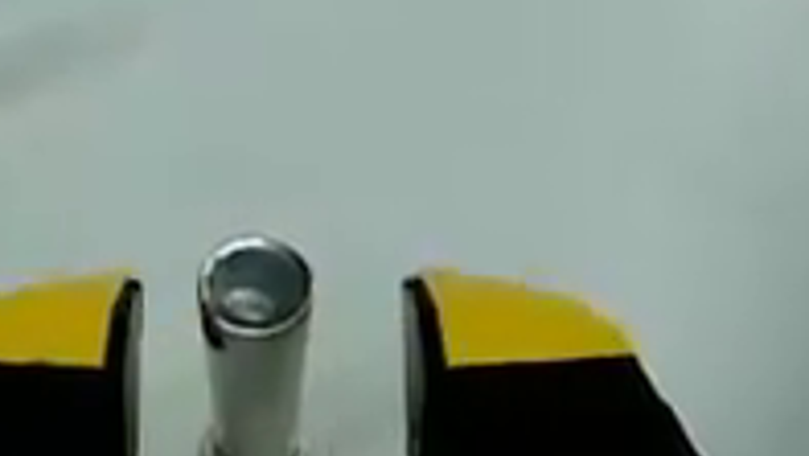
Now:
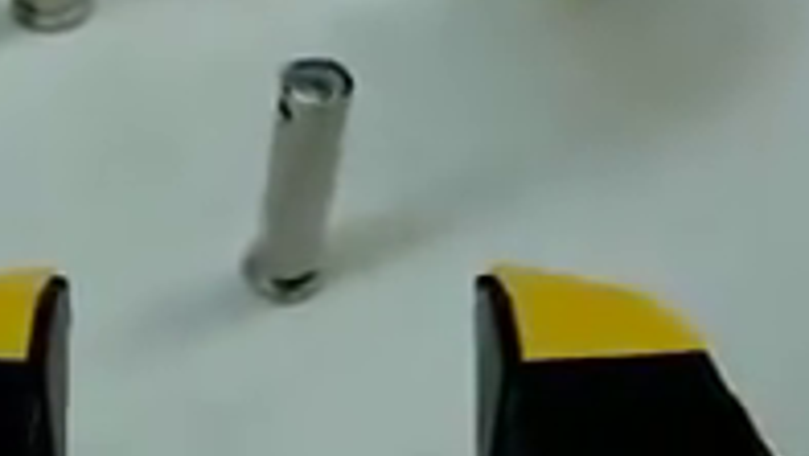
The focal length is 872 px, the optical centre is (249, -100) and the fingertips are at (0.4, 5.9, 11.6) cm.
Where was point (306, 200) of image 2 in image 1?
[268, 405]
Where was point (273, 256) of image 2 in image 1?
[237, 452]
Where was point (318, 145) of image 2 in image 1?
[274, 363]
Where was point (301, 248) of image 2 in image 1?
[270, 443]
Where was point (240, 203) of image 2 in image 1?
[193, 393]
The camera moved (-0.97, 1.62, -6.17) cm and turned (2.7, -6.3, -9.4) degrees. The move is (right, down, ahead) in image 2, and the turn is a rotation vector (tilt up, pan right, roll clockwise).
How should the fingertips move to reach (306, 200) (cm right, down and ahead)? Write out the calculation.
Same point in image 1: (268, 405)
Lens distortion: too large to triangulate
Depth by eye ≈ 17.0 cm
Right of the camera ≈ 1.2 cm
Down from the camera ≈ 6.1 cm
From the fingertips = (right, down, depth) - fingertips = (1.2, 6.1, 17.0) - (0.4, 5.9, 11.6) = (0.8, 0.2, 5.4) cm
Is that point where the fingertips would close? no
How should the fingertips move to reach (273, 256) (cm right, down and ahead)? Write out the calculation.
Same point in image 1: (237, 452)
Lens distortion: too large to triangulate
Depth by eye ≈ 18.1 cm
Right of the camera ≈ 0.5 cm
Down from the camera ≈ 7.9 cm
From the fingertips = (right, down, depth) - fingertips = (0.5, 7.9, 18.1) - (0.4, 5.9, 11.6) = (0.1, 2.0, 6.5) cm
Is that point where the fingertips would close? no
